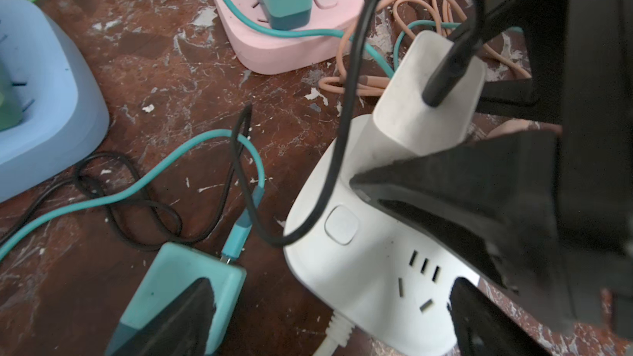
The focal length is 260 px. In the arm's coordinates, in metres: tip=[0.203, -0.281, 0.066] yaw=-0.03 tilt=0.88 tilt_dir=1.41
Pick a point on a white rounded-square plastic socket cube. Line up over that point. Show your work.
White rounded-square plastic socket cube: pixel (363, 267)
Going straight down, the gripper lands at: (320, 289)
Error right in the picture ≈ 0.021 m
Error up in the picture ≈ 0.008 m
Picture right, in the arm's axes = (cos(yaw), sin(yaw)) = (cos(-0.03), sin(-0.03)) = (1.000, -0.030)
Picture up, in the arm's axes = (-sin(yaw), cos(yaw)) = (0.030, 1.000)
Move = error right * picture right + error up * picture up = 0.021 * (1.000, -0.030) + 0.008 * (0.030, 1.000) = (0.021, 0.007) m
Target = tip + move = (0.203, -0.281) + (0.021, 0.007) = (0.224, -0.274) m
Length of the move = sqrt(0.021^2 + 0.007^2) = 0.022 m
Lined up to begin with (within 0.02 m)? 0.022 >= 0.02, so no
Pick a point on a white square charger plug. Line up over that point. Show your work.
White square charger plug: pixel (412, 115)
Going straight down, the gripper lands at: (320, 289)
Error right in the picture ≈ 0.024 m
Error up in the picture ≈ 0.054 m
Picture right, in the arm's axes = (cos(yaw), sin(yaw)) = (cos(-0.03), sin(-0.03)) = (1.000, -0.030)
Picture up, in the arm's axes = (-sin(yaw), cos(yaw)) = (0.030, 1.000)
Move = error right * picture right + error up * picture up = 0.024 * (1.000, -0.030) + 0.054 * (0.030, 1.000) = (0.026, 0.053) m
Target = tip + move = (0.203, -0.281) + (0.026, 0.053) = (0.229, -0.228) m
Length of the move = sqrt(0.026^2 + 0.053^2) = 0.059 m
Lined up to begin with (within 0.02 m)? 0.059 >= 0.02, so no
